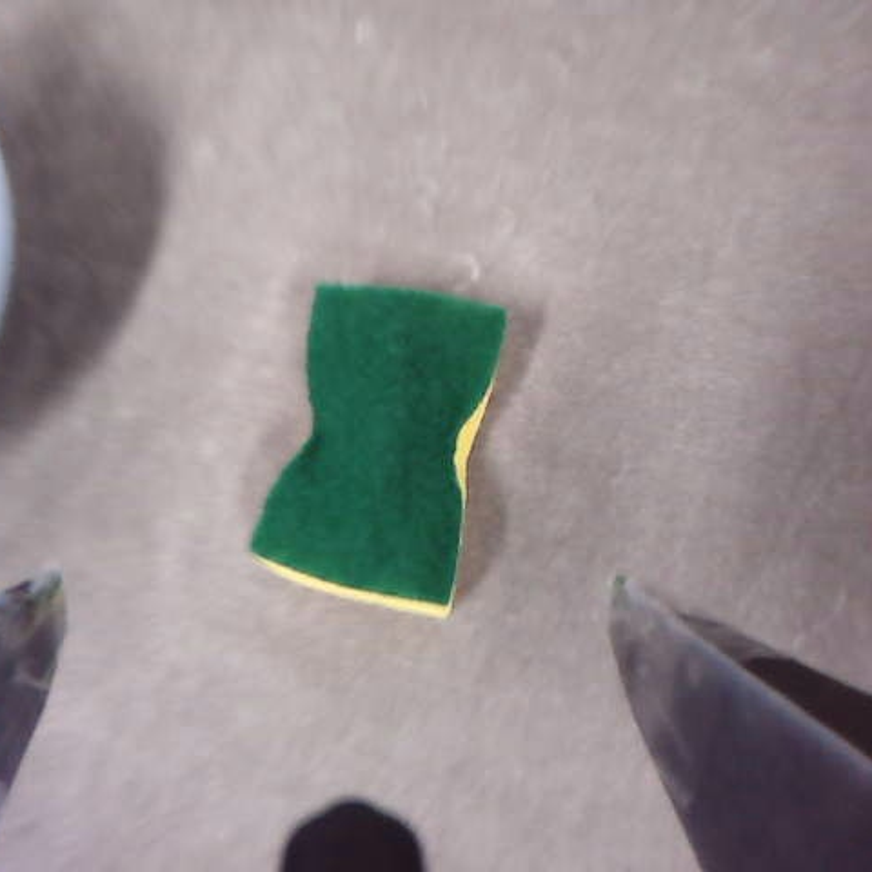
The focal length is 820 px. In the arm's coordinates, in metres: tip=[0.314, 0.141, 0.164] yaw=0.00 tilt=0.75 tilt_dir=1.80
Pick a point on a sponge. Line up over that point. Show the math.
Sponge: at (380, 442)
Spot straight below the gripper: (425, 667)
Gap right in the image ≈ -0.009 m
Gap up in the image ≈ 0.066 m
Image right, in the arm's axes = (cos(yaw), sin(yaw)) = (cos(0.00), sin(0.00)) = (1.000, 0.000)
Image up, in the arm's axes = (-sin(yaw), cos(yaw)) = (0.000, 1.000)
Move = gap right × image right + gap up × image up = -0.009 × (1.000, 0.000) + 0.066 × (0.000, 1.000) = (-0.009, 0.066) m
Target = tip + move = (0.314, 0.141) + (-0.009, 0.066) = (0.305, 0.207) m
Length of the move = √((-0.009)² + 0.066²) = 0.067 m
Lined up to begin with (within 0.02 m)? 0.067 ≥ 0.02, so no
